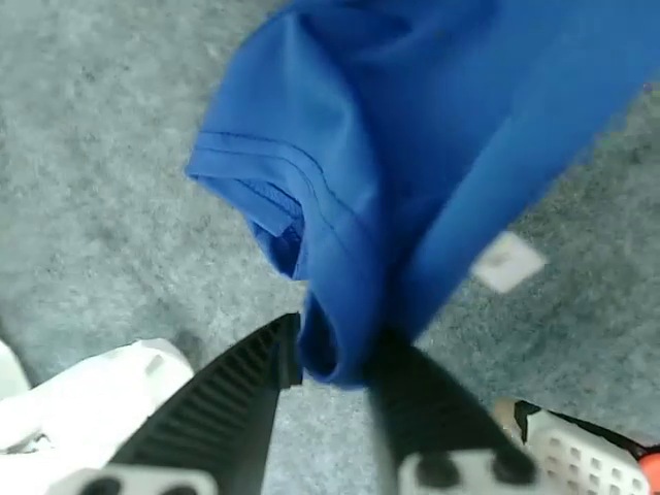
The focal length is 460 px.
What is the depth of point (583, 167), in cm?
19.4
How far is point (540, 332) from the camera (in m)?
0.21
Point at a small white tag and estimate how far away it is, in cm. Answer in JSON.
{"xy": [509, 260], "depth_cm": 20.8}
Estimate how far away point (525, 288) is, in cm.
21.0
